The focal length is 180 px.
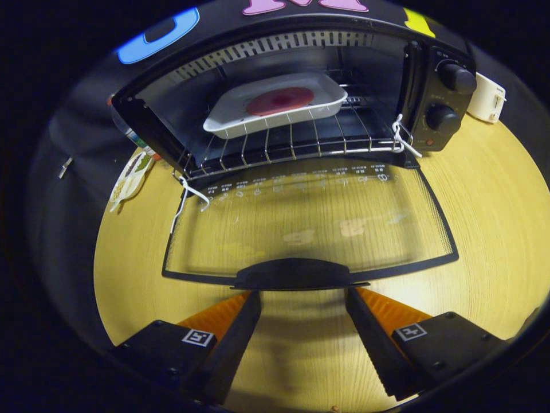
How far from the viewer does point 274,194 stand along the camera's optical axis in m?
0.217

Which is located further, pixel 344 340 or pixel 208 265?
pixel 208 265

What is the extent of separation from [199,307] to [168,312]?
0.207ft

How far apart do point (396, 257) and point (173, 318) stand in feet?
0.899

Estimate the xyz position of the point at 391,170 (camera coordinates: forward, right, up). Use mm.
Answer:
(192, 141, 53)

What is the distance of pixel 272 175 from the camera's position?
9.18 inches

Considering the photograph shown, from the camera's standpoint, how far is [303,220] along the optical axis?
0.189 metres

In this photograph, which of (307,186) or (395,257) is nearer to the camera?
(395,257)

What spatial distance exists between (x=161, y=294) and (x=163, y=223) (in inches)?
4.86

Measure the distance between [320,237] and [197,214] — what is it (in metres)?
0.162

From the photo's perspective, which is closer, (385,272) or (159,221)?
(385,272)

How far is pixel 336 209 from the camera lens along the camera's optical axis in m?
0.185

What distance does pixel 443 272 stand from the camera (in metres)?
0.113

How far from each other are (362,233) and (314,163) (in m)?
0.119

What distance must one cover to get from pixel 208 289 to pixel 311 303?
4.43 inches

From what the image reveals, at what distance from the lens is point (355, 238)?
164 millimetres

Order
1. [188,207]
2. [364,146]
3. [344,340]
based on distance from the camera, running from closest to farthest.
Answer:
[344,340], [364,146], [188,207]

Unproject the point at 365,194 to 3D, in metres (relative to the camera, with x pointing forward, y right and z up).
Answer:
(0.185, 0.098, 0.015)

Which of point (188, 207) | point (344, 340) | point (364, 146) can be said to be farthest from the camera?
point (188, 207)

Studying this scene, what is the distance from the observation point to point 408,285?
122 millimetres

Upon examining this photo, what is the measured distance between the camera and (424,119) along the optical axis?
11.6 centimetres

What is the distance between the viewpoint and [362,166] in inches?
8.06

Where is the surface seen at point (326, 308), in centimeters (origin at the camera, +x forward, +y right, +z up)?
(13.7, 4.3, -10.6)
